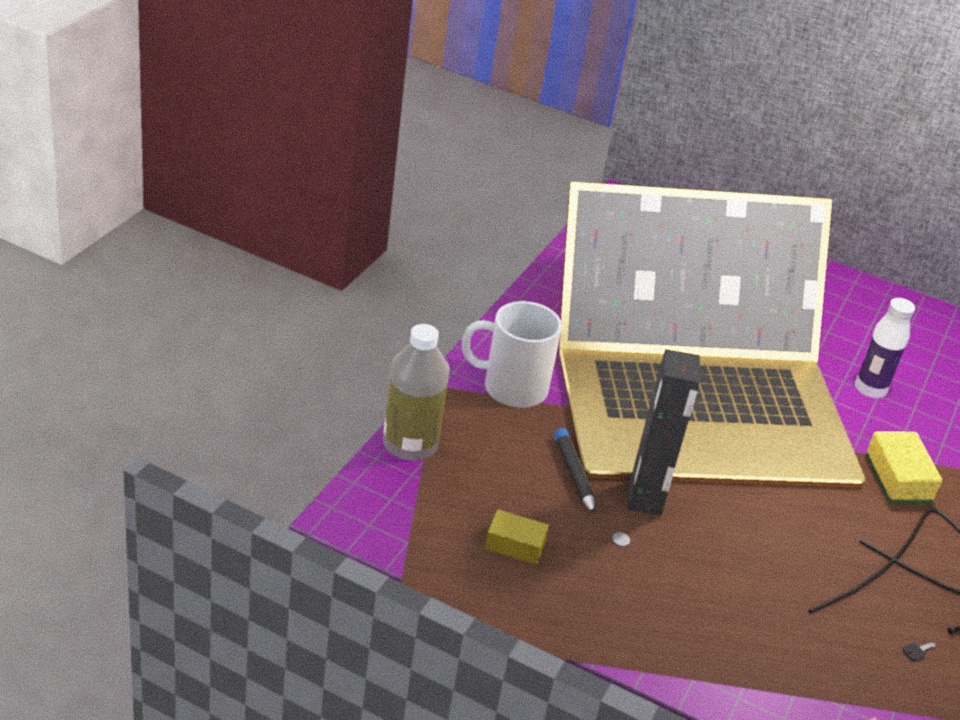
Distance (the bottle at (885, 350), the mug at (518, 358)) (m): 0.49
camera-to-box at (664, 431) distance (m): 1.55
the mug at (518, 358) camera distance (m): 1.71
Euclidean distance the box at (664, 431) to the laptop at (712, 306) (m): 0.35
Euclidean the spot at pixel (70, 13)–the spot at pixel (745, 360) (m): 1.52
